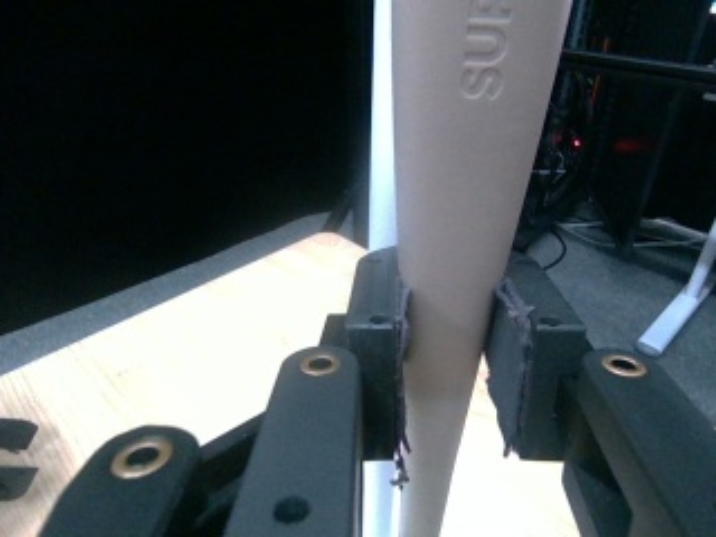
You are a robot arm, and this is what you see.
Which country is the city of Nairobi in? Kenya
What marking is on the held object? It has raised or embossed letters that seem to read "SUR" or "SUP", partly cut off.
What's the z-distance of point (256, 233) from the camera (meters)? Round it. 1.7 meters
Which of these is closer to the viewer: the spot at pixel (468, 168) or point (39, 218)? The spot at pixel (468, 168)
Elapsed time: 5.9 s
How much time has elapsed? 5.9 seconds
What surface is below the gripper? A light wooden surface
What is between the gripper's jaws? A long, smooth beige object is held between the two dark jaws.
